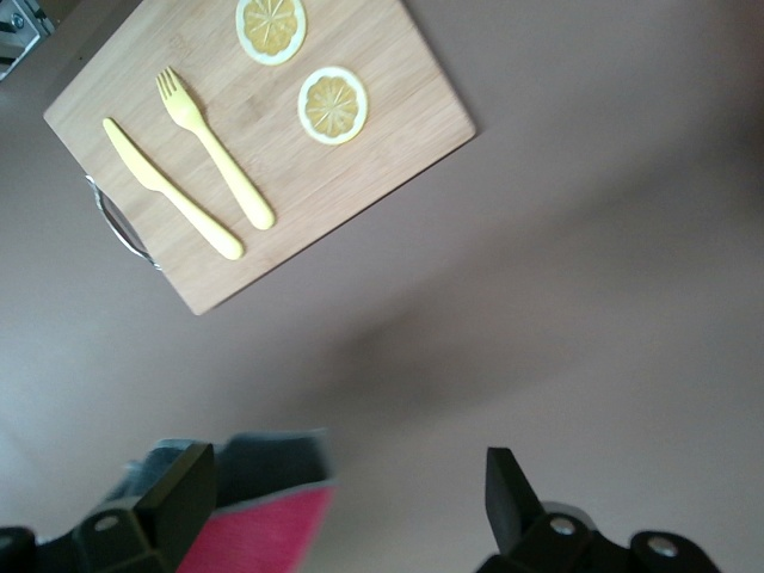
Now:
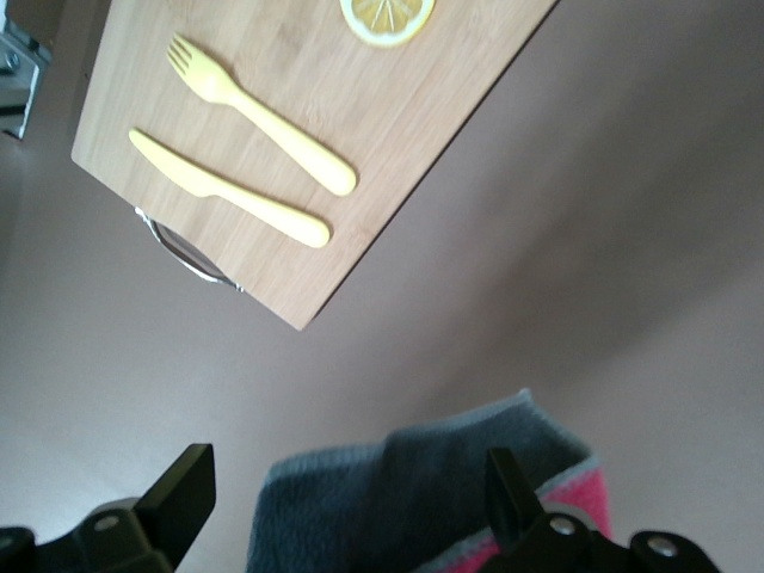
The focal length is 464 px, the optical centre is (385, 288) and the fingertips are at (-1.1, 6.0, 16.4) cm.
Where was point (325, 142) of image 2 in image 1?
[258, 187]
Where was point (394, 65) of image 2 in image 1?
[323, 156]
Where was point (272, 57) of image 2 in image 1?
[238, 114]
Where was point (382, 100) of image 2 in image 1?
[308, 175]
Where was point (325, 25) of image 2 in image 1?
[283, 110]
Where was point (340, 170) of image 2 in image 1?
[264, 211]
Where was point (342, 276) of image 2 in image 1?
[242, 286]
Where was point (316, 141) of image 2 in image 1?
[252, 184]
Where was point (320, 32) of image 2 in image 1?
[278, 113]
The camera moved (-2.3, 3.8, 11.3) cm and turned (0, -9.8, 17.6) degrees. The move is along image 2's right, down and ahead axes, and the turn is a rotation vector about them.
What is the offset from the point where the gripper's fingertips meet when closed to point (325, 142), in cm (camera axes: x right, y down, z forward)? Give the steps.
Match in image 1: (258, 187)
Lens distortion: small
Without the rotation = (258, 187) rotated by (0, 9.8, -17.6) degrees = (316, 220)
Disparity in y = 220 - 142 = 78 px
Pixels from centre = 220 - 288 = -68 px
Depth = (focal length * move down - pixels from centre * move ahead) / disparity = (464 * 3.8 - (-68) * 11.3) / 78 = (1763.2 - (-768.4)) / 78 = 2531.6 / 78 = 32.5 cm
Right of the camera = (x - centre x) * depth / focal length = (325 - 385) * 32.5 / 464 = -4.2 cm
Down from the camera = (y - centre y) * depth / focal length = (142 - 288) * 32.5 / 464 = -10.2 cm
Offset = (right, down, depth) - fingertips = (-4.2, -10.2, 32.5) - (-1.1, 6.0, 16.4) = (-3.1, -16.2, 16.1) cm
Between the fingers? no
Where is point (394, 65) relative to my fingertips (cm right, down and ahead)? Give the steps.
Match in image 1: (323, 156)
Lens distortion: small
Without the rotation = (323, 156) rotated by (0, 9.8, -17.6) degrees = (365, 171)
Disparity in y = 171 - 65 = 106 px
Pixels from centre = 171 - 288 = -117 px
Depth = (focal length * move down - pixels from centre * move ahead) / disparity = (464 * 3.8 - (-117) * 11.3) / 106 = (1763.2 - (-1322.1)) / 106 = 3085.3 / 106 = 29.1 cm
Right of the camera = (x - centre x) * depth / focal length = (394 - 385) * 29.1 / 464 = 0.6 cm
Down from the camera = (y - centre y) * depth / focal length = (65 - 288) * 29.1 / 464 = -14.0 cm
Offset = (right, down, depth) - fingertips = (0.6, -14.0, 29.1) - (-1.1, 6.0, 16.4) = (1.7, -20.0, 12.7) cm
Between the fingers? no
